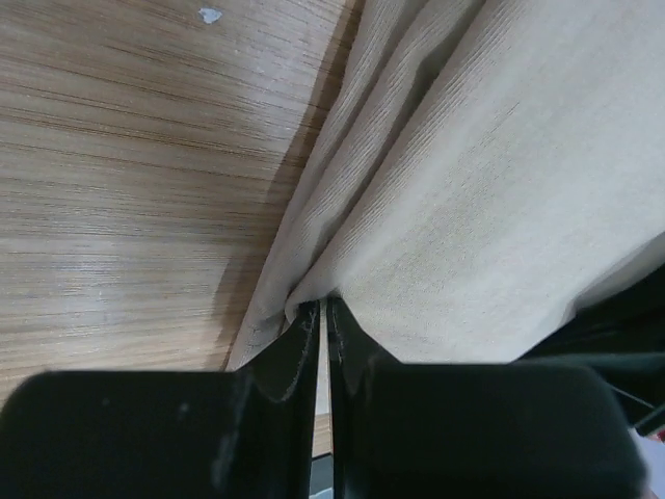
Question: what depth is the surface at (7,238) at
Answer: About 86 millimeters

Question: For this image, determine the depth of the surface at (142,111).
Answer: About 79 millimeters

Question: What depth does the camera see the surface at (534,139) at?
Answer: About 125 millimeters

Question: The surface at (191,188) — depth?
Answer: About 97 millimeters

Question: Is the surface at (551,351) nearer than 290 millimeters to the camera or not?
Answer: Yes

